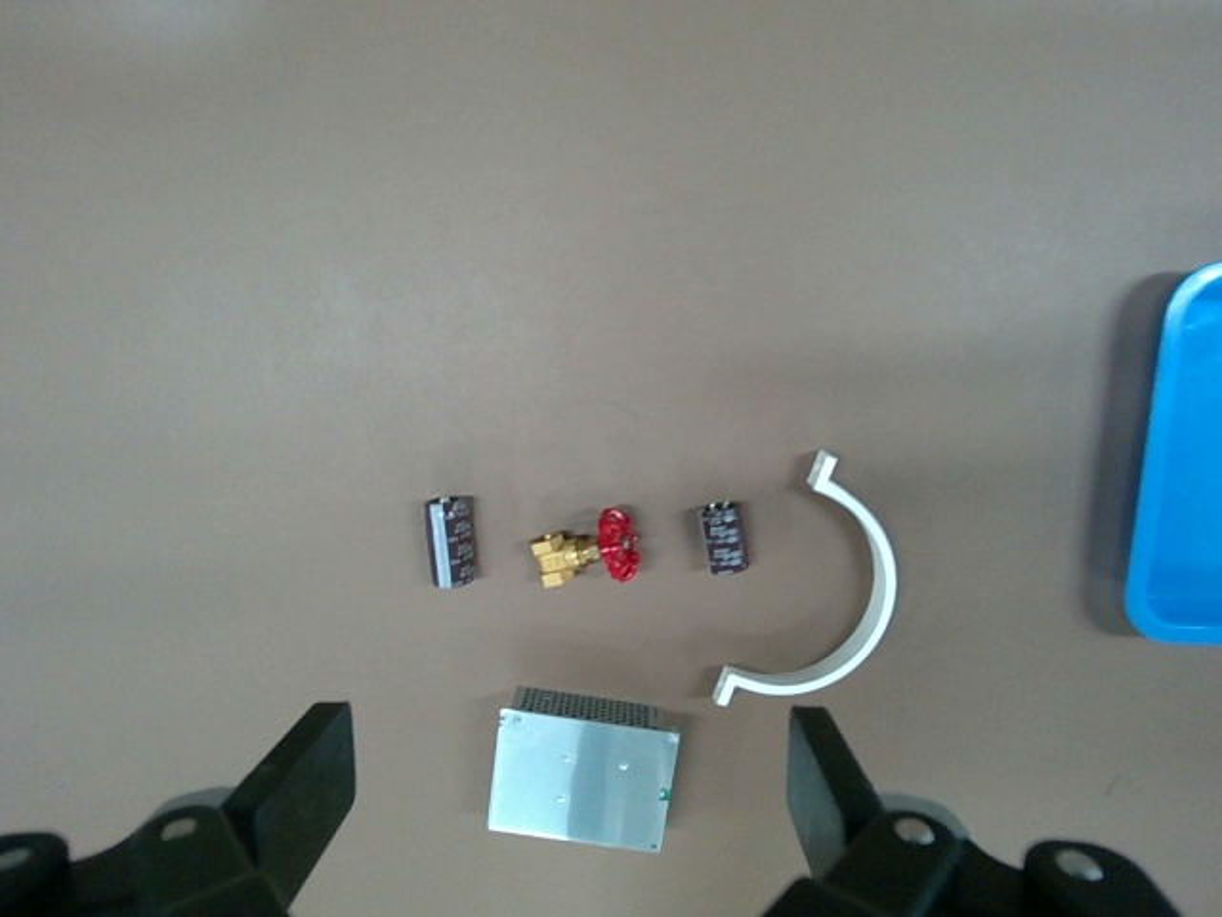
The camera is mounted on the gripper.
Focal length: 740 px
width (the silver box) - 129mm
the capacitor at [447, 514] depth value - 517mm
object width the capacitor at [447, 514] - 33mm
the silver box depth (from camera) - 535mm
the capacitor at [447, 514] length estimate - 65mm
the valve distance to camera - 524mm
